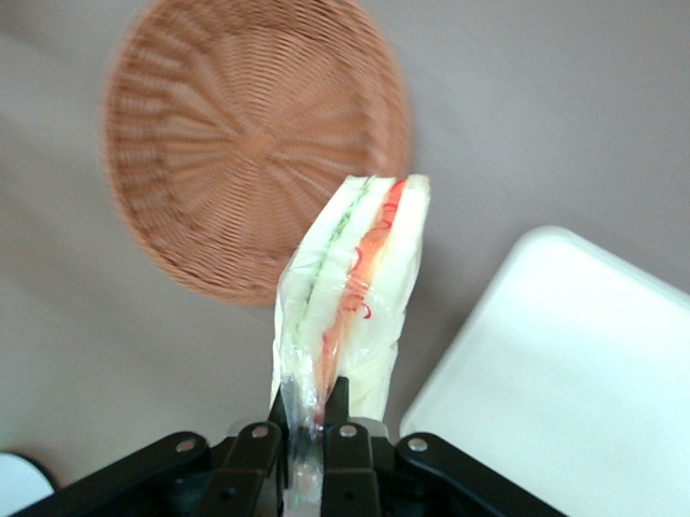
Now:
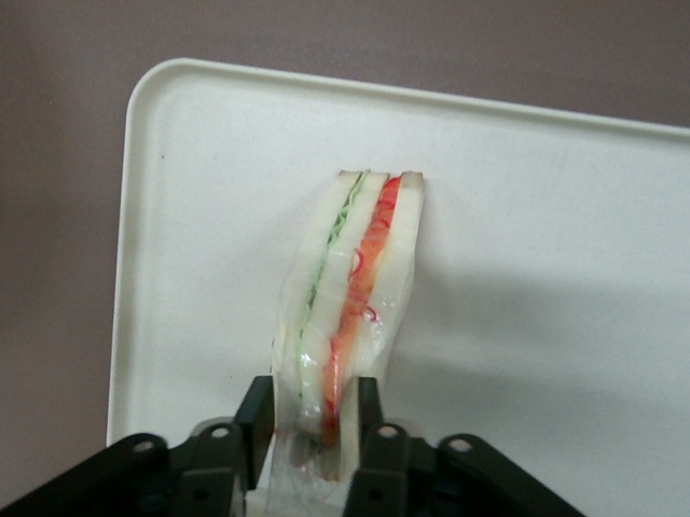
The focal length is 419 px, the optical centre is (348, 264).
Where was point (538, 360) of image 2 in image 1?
out of view
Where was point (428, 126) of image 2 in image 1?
out of view
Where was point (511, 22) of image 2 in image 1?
out of view
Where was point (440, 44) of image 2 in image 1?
out of view
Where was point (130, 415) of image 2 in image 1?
[422, 408]
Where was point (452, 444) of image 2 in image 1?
on the gripper
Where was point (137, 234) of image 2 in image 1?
[483, 310]
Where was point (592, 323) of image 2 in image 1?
out of view
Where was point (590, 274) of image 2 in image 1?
out of view
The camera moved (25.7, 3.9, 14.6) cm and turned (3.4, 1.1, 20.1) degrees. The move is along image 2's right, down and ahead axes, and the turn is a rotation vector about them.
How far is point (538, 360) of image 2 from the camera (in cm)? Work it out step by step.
Same point in image 1: out of view, so can't triangulate
Depth ≈ 22.7 cm
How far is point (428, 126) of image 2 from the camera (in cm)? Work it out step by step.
Same point in image 1: out of view, so can't triangulate
Depth ≈ 21.6 cm
